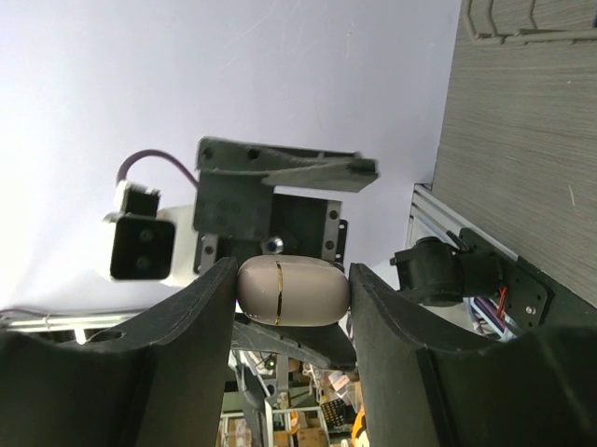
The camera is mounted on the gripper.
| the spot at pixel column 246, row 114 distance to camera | 0.689 metres |
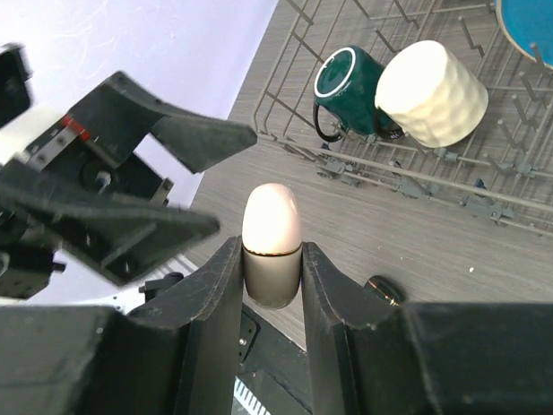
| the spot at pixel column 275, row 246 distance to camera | 0.122 metres |
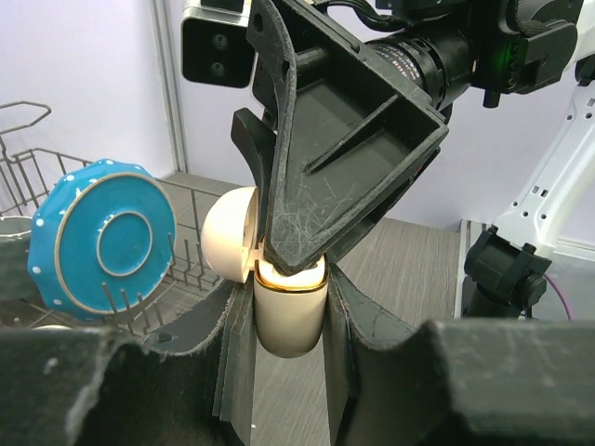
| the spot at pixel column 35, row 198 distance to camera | 0.637 metres |
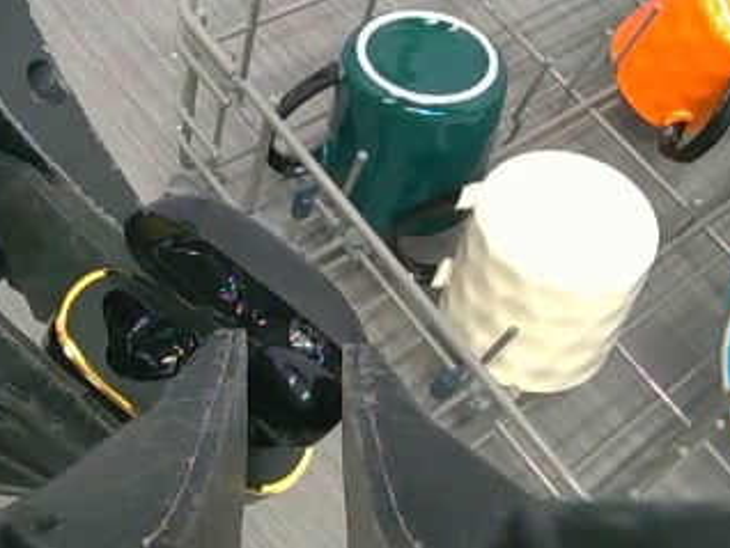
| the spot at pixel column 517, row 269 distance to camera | 0.391 metres |
